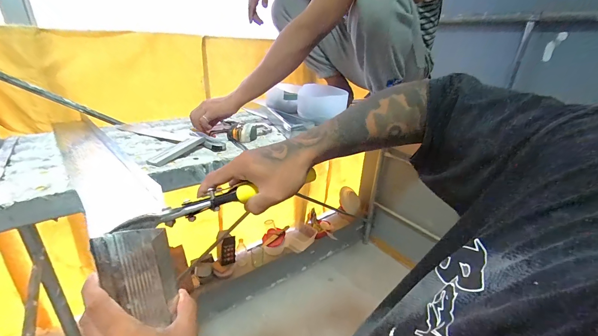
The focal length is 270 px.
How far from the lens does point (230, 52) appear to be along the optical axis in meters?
1.275

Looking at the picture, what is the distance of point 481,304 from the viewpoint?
202 millimetres

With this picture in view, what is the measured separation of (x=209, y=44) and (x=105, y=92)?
468 millimetres

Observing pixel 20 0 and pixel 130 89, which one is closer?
pixel 20 0

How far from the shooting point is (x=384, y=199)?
2.002 meters

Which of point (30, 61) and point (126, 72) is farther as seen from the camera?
point (126, 72)

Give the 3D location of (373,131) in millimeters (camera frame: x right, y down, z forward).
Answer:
(100, -49, 364)

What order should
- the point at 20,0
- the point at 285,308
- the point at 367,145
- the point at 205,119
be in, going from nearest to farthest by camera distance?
the point at 367,145
the point at 205,119
the point at 20,0
the point at 285,308

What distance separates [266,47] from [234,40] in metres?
0.150

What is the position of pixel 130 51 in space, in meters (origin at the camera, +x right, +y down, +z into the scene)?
(-0.628, -0.435, 1.012)

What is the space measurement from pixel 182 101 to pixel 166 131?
0.546 metres

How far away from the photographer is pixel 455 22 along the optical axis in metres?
1.222

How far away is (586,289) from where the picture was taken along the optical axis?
0.515 feet

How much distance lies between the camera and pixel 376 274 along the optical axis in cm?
174.4

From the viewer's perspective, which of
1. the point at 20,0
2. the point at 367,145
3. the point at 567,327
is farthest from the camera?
the point at 20,0

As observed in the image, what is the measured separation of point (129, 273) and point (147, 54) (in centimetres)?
101.4

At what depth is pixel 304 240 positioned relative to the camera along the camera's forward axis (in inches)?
71.90

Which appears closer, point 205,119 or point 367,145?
point 367,145

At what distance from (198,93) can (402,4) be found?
3.090ft

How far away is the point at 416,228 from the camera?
184.8 cm

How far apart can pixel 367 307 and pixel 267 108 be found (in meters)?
1.442

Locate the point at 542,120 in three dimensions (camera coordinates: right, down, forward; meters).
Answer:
(0.231, -0.045, 0.257)

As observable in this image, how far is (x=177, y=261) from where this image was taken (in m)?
1.408
